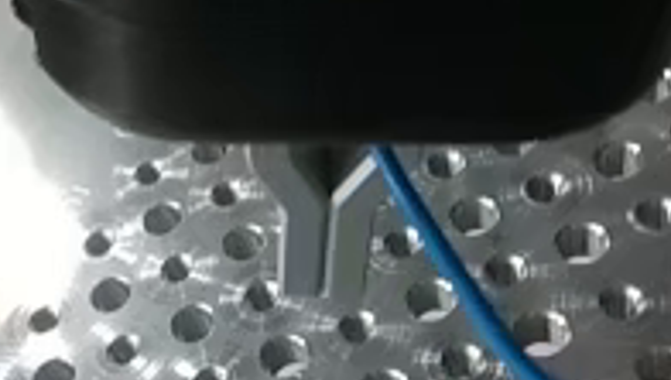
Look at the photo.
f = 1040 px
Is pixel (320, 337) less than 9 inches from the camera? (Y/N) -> Y
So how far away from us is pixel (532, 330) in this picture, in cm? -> About 18.1 centimeters.
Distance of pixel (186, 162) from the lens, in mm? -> I'd say 222 millimeters.
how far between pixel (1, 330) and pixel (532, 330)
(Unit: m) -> approx 0.103 meters
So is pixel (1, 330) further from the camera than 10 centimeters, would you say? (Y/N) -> Y
